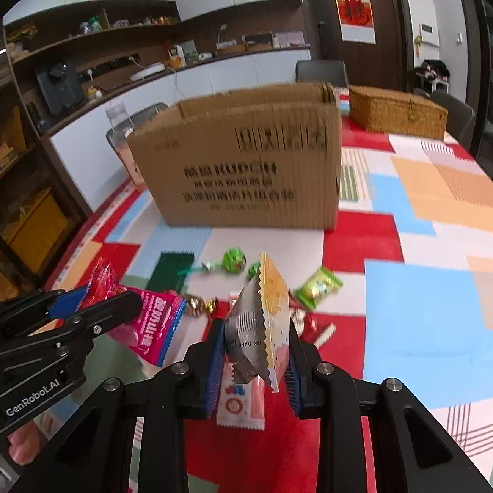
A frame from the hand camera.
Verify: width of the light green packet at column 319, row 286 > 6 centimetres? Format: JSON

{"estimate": false}

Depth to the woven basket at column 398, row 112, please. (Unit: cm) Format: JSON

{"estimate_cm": 38.9}

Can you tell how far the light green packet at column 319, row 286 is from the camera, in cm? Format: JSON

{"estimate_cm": 21.2}

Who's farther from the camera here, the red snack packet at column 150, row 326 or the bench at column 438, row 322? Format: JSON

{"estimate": "bench"}

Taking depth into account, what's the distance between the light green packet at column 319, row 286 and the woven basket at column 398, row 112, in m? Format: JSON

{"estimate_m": 0.505}

